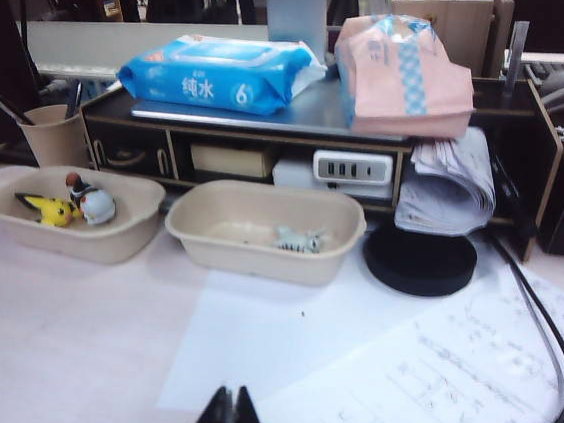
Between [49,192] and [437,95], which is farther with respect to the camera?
[49,192]

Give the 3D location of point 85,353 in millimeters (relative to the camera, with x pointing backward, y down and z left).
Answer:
(-360, 113, 156)

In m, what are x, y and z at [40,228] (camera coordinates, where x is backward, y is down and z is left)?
(-0.449, 0.017, 0.239)

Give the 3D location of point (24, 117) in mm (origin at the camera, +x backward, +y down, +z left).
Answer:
(-543, -112, 307)

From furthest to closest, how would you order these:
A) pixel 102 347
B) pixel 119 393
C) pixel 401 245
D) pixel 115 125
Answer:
pixel 115 125
pixel 401 245
pixel 102 347
pixel 119 393

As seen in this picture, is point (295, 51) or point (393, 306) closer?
point (393, 306)

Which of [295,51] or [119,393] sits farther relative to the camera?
[295,51]

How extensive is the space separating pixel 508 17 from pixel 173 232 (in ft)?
1.512

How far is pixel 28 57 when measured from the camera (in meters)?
0.596

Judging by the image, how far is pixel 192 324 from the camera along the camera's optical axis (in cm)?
38.3

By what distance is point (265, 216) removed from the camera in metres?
0.492

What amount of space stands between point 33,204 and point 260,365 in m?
0.332

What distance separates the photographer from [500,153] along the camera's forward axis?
0.505m

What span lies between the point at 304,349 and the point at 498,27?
17.76 inches

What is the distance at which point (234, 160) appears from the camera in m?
0.510

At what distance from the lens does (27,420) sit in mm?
310

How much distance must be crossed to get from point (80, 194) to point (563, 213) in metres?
0.496

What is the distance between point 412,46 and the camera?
42.6 cm

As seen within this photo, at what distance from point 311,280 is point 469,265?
5.62 inches

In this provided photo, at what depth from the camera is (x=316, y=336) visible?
1.209ft

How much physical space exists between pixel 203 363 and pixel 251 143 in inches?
9.68

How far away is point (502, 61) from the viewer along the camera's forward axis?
561mm

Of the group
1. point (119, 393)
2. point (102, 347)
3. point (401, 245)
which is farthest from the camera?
point (401, 245)
